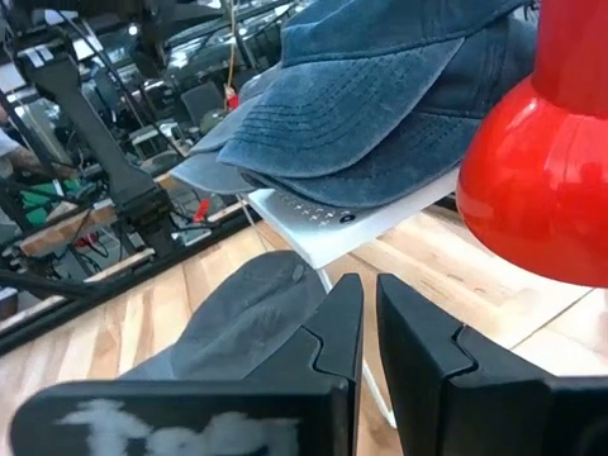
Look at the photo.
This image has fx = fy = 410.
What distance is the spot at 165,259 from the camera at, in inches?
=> 30.1in
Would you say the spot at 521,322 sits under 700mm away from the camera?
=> yes
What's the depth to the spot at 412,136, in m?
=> 0.232m
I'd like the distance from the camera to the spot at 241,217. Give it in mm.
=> 818mm
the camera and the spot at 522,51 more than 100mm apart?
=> yes
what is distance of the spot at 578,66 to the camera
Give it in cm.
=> 14.3cm
